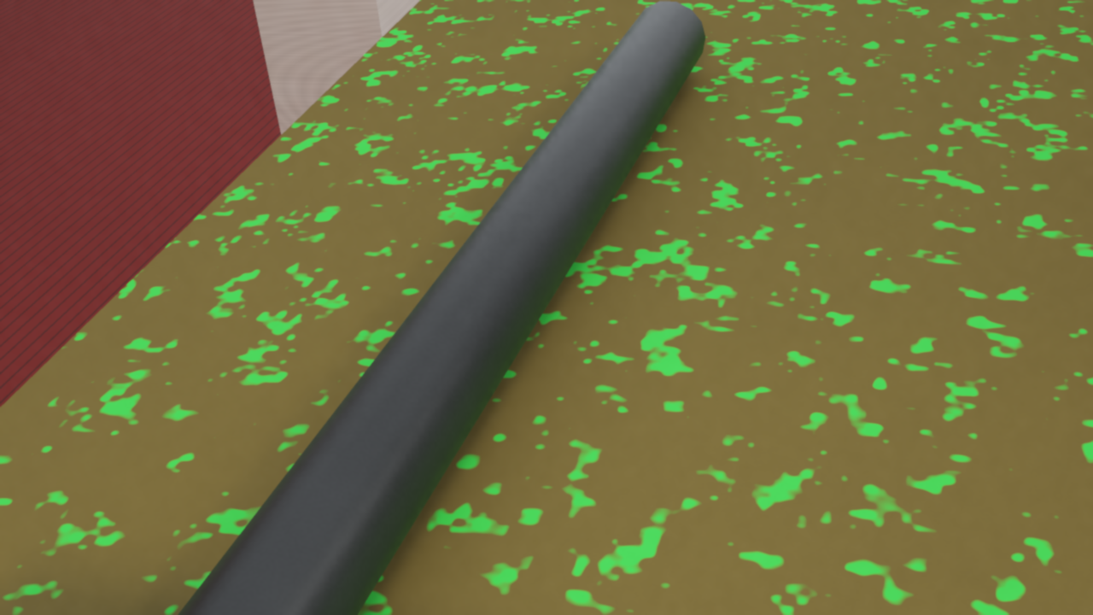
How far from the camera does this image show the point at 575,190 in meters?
0.321

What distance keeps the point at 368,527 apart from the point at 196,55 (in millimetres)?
3108

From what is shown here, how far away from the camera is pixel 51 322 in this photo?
2090 mm

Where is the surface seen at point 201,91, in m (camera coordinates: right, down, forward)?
(-0.786, -0.492, 2.927)

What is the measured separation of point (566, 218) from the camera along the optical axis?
0.312 m

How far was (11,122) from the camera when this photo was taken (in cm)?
286.5

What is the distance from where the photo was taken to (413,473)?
0.776 feet

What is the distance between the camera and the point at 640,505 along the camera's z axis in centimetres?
25.0

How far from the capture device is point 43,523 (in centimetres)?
26.1

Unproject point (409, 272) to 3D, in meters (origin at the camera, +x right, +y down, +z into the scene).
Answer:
(-0.036, -0.009, 0.337)

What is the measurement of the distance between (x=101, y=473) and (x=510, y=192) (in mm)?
115

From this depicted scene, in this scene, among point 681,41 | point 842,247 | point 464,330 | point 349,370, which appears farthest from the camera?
point 681,41

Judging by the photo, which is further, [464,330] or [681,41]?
[681,41]

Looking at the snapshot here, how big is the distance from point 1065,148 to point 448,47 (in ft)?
0.733

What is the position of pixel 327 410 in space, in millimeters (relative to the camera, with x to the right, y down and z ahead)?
(-49, 23, 287)

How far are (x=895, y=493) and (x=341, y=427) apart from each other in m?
0.106

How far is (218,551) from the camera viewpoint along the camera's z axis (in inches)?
9.81

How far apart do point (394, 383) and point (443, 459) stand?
0.018 m

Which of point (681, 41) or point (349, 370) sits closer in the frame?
point (349, 370)

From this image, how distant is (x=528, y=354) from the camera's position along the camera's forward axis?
299mm

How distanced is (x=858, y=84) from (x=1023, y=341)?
0.153 meters

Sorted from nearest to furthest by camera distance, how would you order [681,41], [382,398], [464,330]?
[382,398] < [464,330] < [681,41]
